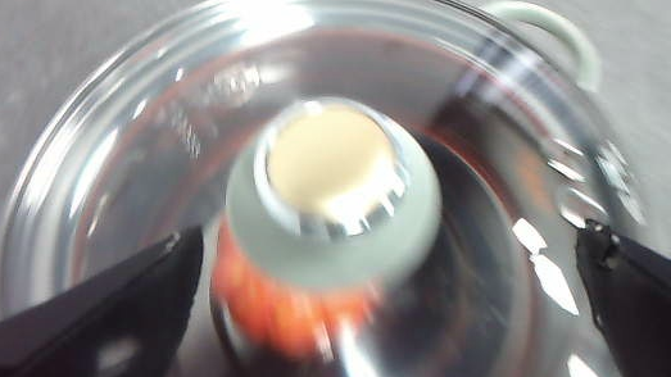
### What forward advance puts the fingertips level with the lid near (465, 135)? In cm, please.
13.7 cm

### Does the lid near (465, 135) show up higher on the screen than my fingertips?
Yes

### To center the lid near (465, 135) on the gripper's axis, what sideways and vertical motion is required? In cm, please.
Right by 3.4 cm, down by 2.8 cm

